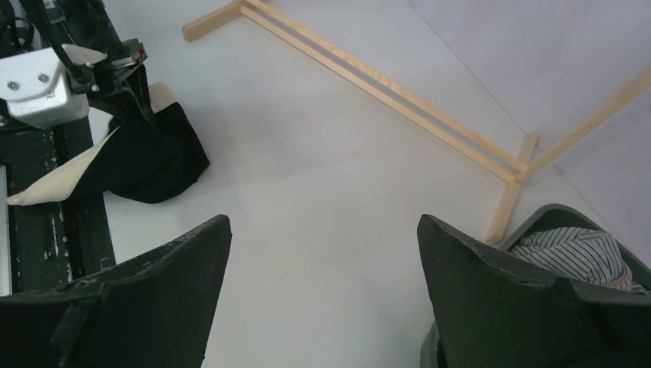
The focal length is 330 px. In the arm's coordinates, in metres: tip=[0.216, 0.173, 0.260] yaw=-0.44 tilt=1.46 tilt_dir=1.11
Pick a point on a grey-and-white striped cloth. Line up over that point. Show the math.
Grey-and-white striped cloth: at (575, 252)
Spot straight below the gripper: (285, 322)
Gap right in the image ≈ 0.322 m
Gap up in the image ≈ 0.069 m
Image right, in the arm's axes = (cos(yaw), sin(yaw)) = (cos(-0.44), sin(-0.44)) = (0.905, -0.426)
Image up, in the arm's axes = (-sin(yaw), cos(yaw)) = (0.426, 0.905)
Move = gap right · image right + gap up · image up = 0.322 · (0.905, -0.426) + 0.069 · (0.426, 0.905) = (0.321, -0.075) m
Goal = tip + move = (0.216, 0.173) + (0.321, -0.075) = (0.537, 0.098) m
Length of the move = √(0.321² + (-0.075)²) = 0.330 m
Lined up to begin with (within 0.02 m)? 0.330 ≥ 0.02, so no
